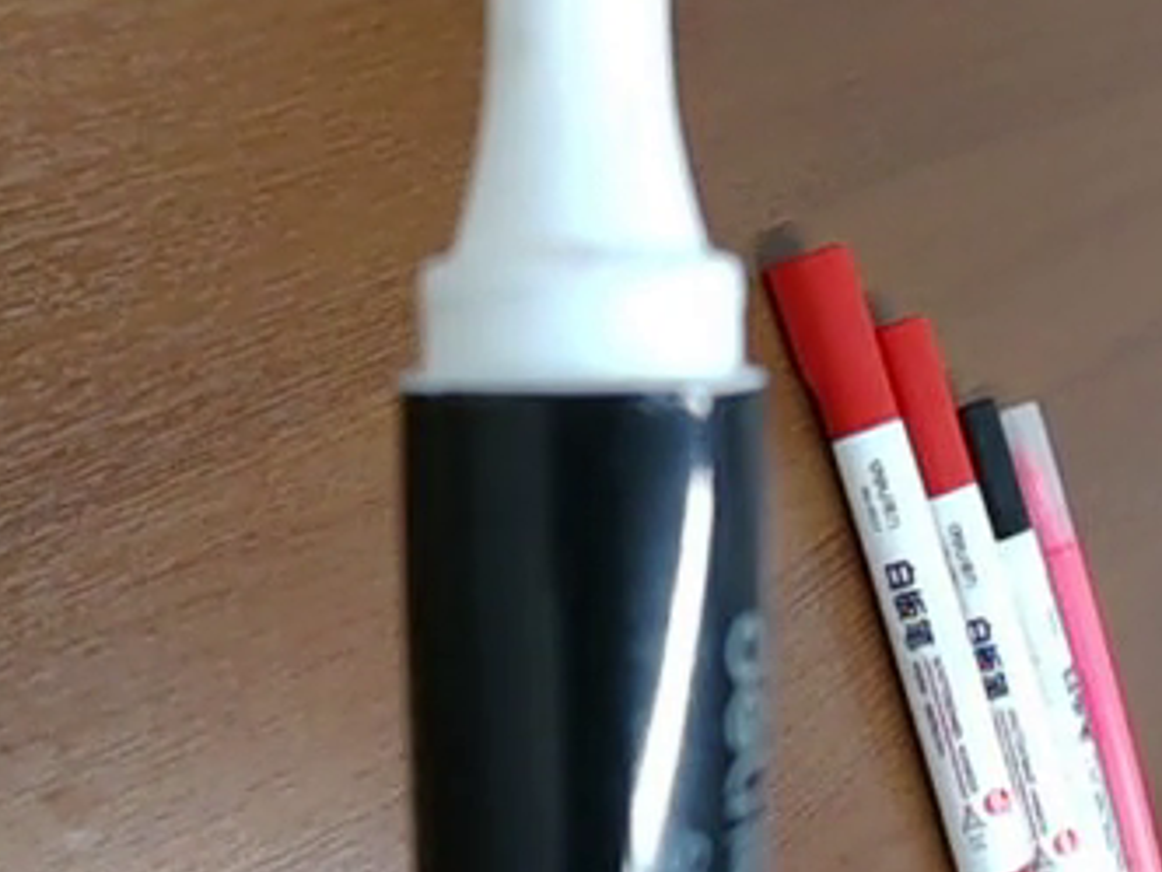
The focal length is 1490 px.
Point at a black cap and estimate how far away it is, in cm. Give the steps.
Location: (985, 436)
Endpoints: (975, 399), (1013, 534)
Span in the image = sqrt((1013 - 975)^2 + (534 - 399)^2) = 140 px
True span ≈ 3.1 cm
Depth = focal length * true span / span in the image = 1490 * 3.1 / 140 = 33.0 cm
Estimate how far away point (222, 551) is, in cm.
21.5
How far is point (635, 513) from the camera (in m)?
0.052
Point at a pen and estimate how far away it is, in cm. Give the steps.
Location: (586, 400)
Endpoints: (408, 532), (758, 527)
Span in the image = sqrt((758 - 408)^2 + (532 - 527)^2) = 350 px
True span ≈ 1.3 cm
Depth = focal length * true span / span in the image = 1490 * 1.3 / 350 = 5.5 cm
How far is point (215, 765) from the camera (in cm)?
20.4
